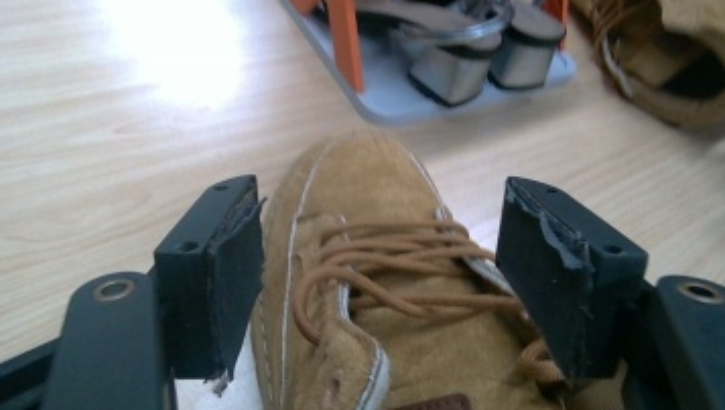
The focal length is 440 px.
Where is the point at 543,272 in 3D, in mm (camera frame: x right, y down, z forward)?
(37, 14, 90)

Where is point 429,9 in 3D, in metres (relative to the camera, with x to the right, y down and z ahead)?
(0.055, -0.160, 0.365)

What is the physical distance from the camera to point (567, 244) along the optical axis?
0.273 feet

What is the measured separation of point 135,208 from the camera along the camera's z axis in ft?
0.87

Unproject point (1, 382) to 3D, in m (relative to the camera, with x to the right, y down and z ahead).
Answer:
(-0.053, 0.026, 0.062)

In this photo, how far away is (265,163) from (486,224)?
0.16 meters

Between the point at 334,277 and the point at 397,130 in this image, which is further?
the point at 397,130

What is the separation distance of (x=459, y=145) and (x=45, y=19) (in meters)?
0.34

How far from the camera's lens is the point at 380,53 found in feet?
1.27

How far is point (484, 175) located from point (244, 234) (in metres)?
0.27

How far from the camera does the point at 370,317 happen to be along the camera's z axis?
162 millimetres

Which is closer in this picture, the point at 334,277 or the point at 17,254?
the point at 334,277

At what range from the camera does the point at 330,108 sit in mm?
348

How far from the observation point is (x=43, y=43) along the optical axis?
0.33 m

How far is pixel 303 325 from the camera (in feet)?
0.40

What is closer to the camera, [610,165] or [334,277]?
[334,277]

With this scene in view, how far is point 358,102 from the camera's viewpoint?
34.7 centimetres

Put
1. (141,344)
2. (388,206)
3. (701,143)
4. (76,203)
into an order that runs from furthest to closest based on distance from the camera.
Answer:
(701,143), (76,203), (388,206), (141,344)

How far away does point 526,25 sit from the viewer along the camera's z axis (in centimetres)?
35.9

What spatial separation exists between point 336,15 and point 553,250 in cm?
30.4

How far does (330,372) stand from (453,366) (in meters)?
0.06

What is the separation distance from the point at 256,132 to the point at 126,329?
0.27 meters

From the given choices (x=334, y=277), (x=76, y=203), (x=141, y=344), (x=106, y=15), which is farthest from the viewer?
(x=106, y=15)
